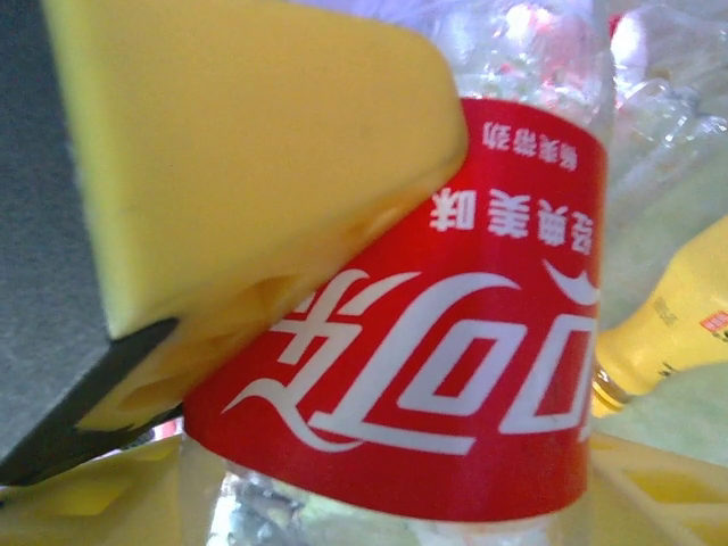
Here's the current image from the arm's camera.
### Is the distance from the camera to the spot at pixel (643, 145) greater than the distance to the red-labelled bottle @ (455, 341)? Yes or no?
Yes

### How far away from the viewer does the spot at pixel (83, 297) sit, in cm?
3.6 cm

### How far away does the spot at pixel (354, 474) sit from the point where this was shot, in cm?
5.1 cm

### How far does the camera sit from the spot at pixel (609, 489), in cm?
6.4 cm

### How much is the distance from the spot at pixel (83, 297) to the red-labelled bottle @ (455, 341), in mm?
36 mm

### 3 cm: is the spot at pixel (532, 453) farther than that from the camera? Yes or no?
Yes

